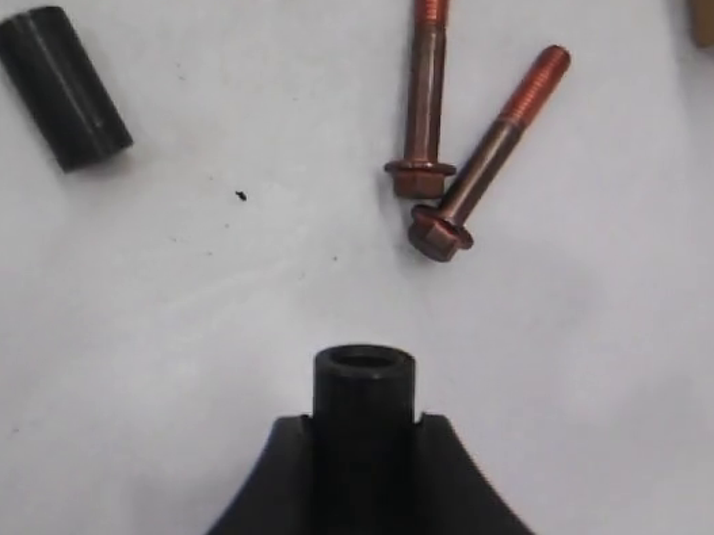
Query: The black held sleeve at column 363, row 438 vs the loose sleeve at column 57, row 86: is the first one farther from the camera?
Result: no
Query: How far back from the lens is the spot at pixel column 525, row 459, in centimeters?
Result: 23.0 centimeters from the camera.
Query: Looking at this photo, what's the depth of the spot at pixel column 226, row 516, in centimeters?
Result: Looks like 8.5 centimeters.
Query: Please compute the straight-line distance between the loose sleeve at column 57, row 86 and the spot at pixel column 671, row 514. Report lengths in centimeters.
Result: They're about 25.6 centimeters apart.
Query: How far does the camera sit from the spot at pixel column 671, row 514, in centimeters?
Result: It's 25.9 centimeters away.
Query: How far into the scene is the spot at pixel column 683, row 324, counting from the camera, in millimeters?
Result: Approximately 242 millimeters.
